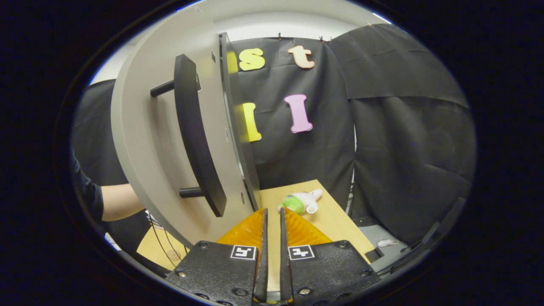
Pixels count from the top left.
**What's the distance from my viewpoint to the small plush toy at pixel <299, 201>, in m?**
0.613 metres

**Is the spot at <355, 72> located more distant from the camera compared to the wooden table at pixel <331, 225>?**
yep

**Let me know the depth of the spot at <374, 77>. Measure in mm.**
626 millimetres

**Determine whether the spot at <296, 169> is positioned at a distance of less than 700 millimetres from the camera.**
nope

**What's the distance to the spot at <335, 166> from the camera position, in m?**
1.095 metres

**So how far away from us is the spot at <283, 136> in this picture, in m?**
0.955 metres

